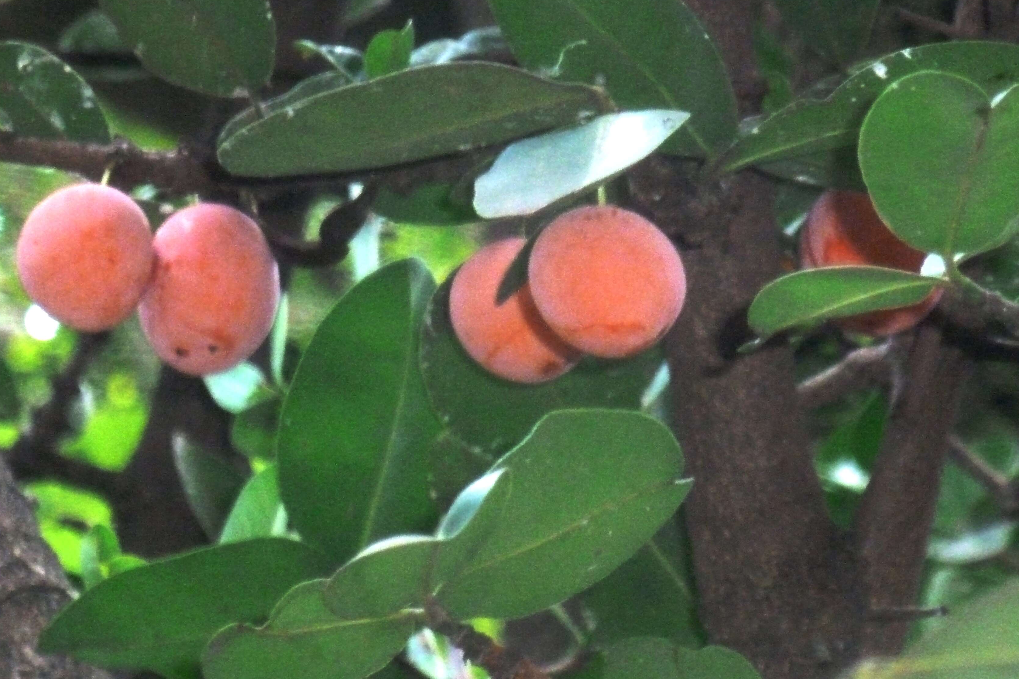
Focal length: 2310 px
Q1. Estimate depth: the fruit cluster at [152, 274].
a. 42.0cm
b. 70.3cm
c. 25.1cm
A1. a. 42.0cm

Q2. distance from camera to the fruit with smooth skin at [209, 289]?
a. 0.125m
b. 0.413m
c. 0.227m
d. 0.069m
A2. b. 0.413m

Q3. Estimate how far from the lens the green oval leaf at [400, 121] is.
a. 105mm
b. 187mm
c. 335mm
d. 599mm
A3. c. 335mm

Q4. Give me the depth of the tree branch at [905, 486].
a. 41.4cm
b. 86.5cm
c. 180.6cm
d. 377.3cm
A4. a. 41.4cm

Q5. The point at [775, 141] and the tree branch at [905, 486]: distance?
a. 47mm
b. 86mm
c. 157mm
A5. b. 86mm

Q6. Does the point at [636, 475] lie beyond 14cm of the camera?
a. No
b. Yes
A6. b. Yes

